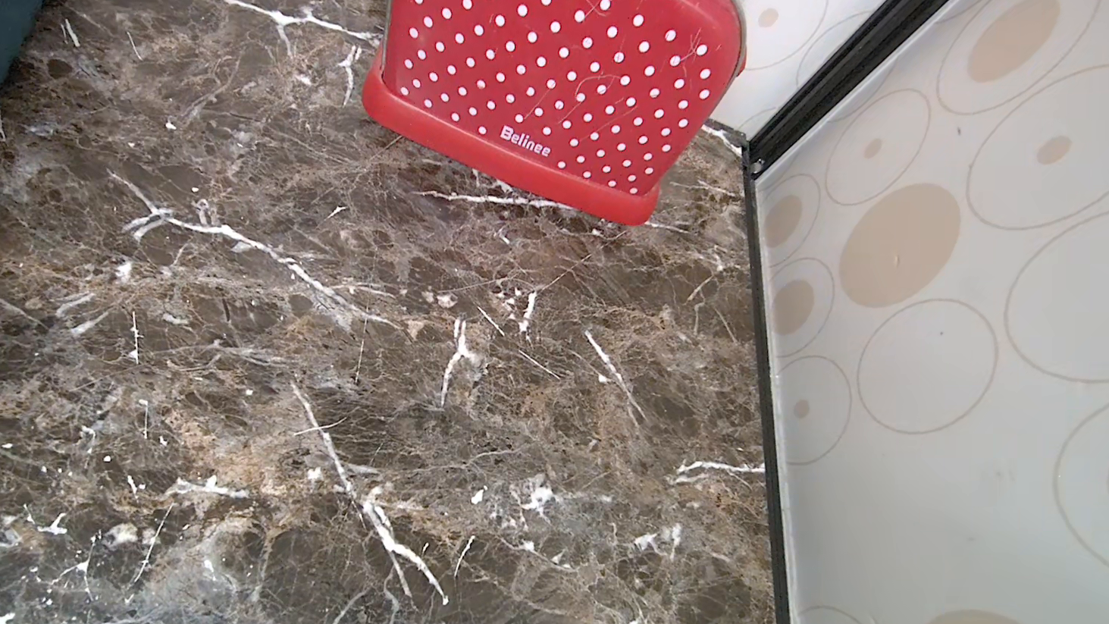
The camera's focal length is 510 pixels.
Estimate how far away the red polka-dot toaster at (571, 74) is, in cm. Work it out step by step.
Actual size ≈ 28.1 cm
Opposite edges: (368, 74), (736, 74)
Apparent size = 736 - 368 = 368 px
Depth = focal length · actual size / apparent size = 510 · 28.1 / 368 = 38.9 cm
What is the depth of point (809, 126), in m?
0.587
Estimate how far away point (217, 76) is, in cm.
42.0
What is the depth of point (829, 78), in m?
0.542
